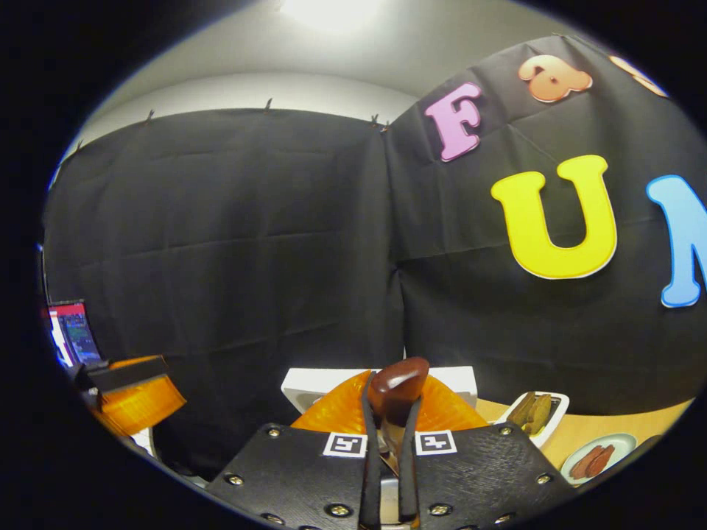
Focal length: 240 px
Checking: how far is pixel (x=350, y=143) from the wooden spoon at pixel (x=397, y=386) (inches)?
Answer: Roughly 44 in
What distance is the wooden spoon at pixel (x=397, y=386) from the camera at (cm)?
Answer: Roughly 9 cm
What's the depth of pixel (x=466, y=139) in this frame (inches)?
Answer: Roughly 22 in
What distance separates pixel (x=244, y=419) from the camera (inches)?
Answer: Roughly 28 in
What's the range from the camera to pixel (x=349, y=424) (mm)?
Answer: Roughly 78 mm
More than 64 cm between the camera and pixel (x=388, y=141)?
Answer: Yes
